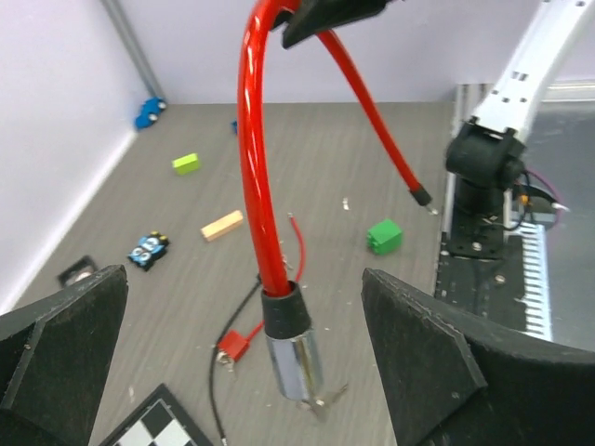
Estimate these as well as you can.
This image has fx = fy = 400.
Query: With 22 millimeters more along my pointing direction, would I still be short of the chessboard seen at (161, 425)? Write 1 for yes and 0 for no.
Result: 1
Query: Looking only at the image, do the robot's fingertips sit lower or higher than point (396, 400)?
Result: higher
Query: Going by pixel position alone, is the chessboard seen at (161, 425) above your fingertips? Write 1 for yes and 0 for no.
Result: 0
